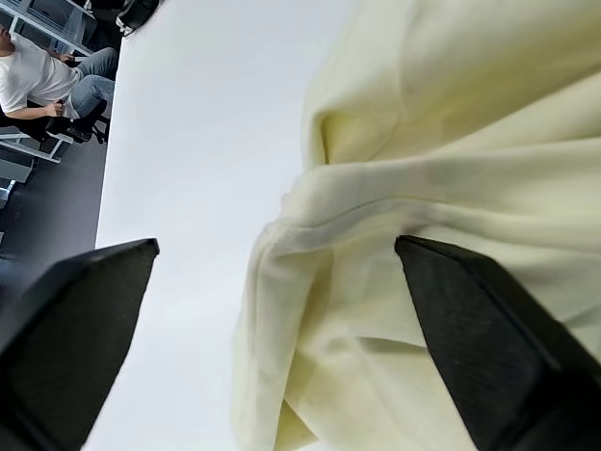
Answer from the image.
the point at x=294, y=316 or the point at x=117, y=353 nearer camera = the point at x=117, y=353
the point at x=378, y=438 or the point at x=438, y=262 nearer camera = the point at x=438, y=262
the point at x=464, y=272 camera distance = 6.5 cm
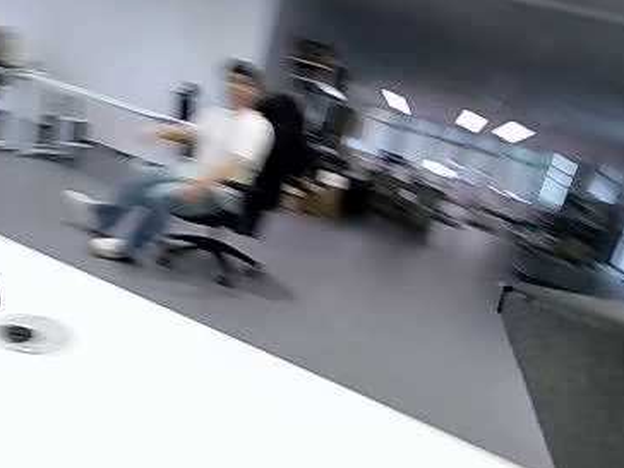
the point at x=148, y=414 or the point at x=225, y=372 nearer camera = the point at x=148, y=414
the point at x=340, y=398 or the point at x=590, y=451 nearer camera = the point at x=590, y=451
the point at x=216, y=402 camera distance = 36.5 cm
